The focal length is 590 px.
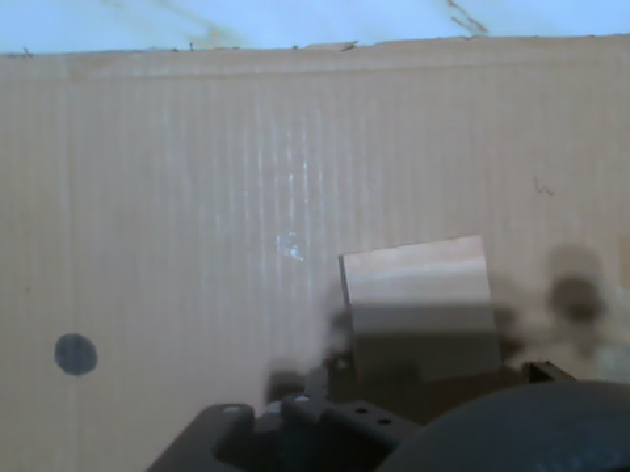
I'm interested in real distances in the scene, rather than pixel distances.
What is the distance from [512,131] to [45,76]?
0.814ft

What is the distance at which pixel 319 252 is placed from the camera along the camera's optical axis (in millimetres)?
314

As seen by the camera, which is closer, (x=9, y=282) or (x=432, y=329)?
(x=432, y=329)

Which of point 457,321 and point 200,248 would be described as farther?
point 200,248

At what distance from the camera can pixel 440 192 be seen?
315 mm

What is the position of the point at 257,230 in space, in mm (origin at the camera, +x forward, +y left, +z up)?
(315, 30, 3)

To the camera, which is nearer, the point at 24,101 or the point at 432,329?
the point at 432,329

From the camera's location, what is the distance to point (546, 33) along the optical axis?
0.317 metres

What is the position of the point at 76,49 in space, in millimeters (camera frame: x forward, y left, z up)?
(316, 125, 98)

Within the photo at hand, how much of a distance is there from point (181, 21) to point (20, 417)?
0.223 meters

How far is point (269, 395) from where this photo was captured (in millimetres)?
313

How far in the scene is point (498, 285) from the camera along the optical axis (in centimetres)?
31.3

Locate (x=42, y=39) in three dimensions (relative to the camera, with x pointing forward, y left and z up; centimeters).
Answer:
(31.6, 14.3, 10.3)

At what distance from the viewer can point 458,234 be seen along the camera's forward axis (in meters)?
0.314

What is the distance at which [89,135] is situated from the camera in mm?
316

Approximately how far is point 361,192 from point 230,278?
3.28 inches

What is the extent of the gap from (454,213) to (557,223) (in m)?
0.055

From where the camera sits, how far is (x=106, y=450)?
1.023 ft

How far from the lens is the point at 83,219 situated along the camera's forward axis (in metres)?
0.315

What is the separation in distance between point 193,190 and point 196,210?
11 millimetres
